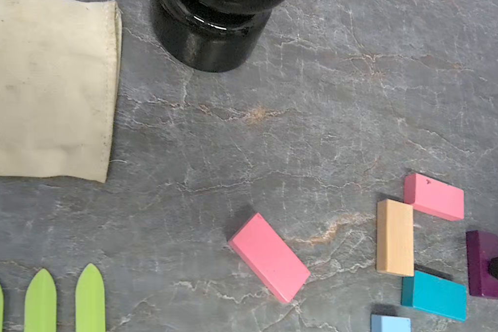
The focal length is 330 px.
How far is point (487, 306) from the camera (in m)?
0.326
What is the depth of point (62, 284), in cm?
20.7
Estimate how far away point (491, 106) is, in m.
0.400
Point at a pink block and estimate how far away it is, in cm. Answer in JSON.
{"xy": [256, 241], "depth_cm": 24.1}
